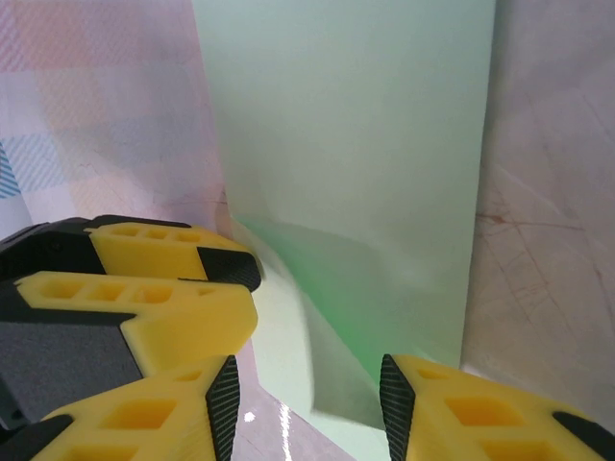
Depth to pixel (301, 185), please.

4.5 inches

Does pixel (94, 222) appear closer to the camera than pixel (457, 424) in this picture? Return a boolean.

false

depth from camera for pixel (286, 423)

7.1 inches

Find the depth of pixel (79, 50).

7.9 inches

